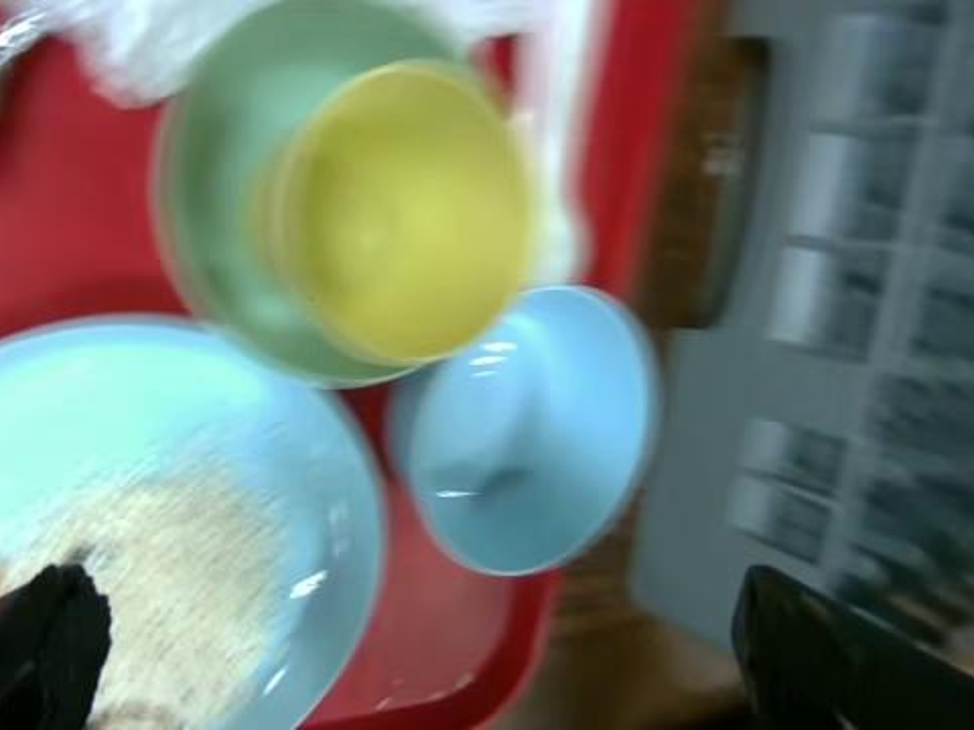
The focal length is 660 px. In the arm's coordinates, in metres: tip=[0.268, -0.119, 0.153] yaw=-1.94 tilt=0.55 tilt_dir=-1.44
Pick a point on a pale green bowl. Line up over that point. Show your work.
Pale green bowl: pixel (305, 43)
Spot straight below the gripper: (206, 381)
Error right in the image ≈ 0.034 m
Error up in the image ≈ 0.112 m
Image right, in the arm's axes = (cos(yaw), sin(yaw)) = (cos(-1.94), sin(-1.94)) = (-0.361, -0.933)
Image up, in the arm's axes = (-sin(yaw), cos(yaw)) = (0.933, -0.361)
Move = error right * image right + error up * image up = 0.034 * (-0.361, -0.933) + 0.112 * (0.933, -0.361) = (0.092, -0.072) m
New position = tip + move = (0.268, -0.119) + (0.092, -0.072) = (0.360, -0.191) m
Length of the move = sqrt(0.092^2 + (-0.072)^2) = 0.117 m
Lined up before moving (within 0.02 m)? 0.117 >= 0.02, so no
